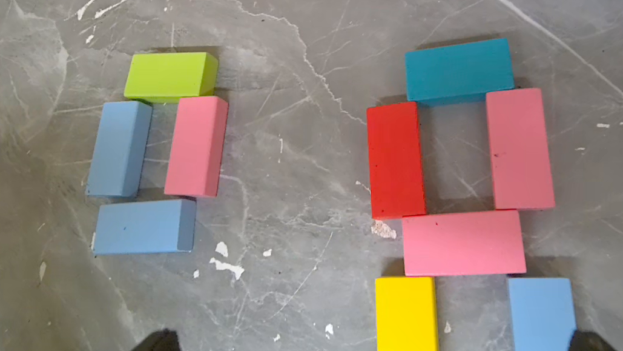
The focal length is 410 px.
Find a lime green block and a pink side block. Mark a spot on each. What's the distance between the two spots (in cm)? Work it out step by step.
Lime green block: pixel (168, 77), depth ≈ 27.8 cm
Pink side block: pixel (519, 150), depth ≈ 21.5 cm
Difference in the image plane ≈ 21.8 cm
Depth difference = 27.8 − 21.5 = 6.3 cm
Total distance = √(difference in the image plane² + depth difference²) = √(21.8² + 6.3²) = 22.7 cm
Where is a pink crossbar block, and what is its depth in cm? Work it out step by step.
Location: (467, 244)
Edge pixels: (403, 248), (522, 241)
Apparent span = √((522 − 403)² + (248 − 241)²) = 119 px
Actual span ≈ 5.9 cm
Distance from the camera = focal length × actual span / apparent span = 410 × 5.9 / 119 = 20.3 cm
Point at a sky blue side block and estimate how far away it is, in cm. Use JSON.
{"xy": [539, 296], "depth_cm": 19.5}
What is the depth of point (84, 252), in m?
0.272
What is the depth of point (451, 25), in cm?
25.7
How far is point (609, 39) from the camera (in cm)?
23.4
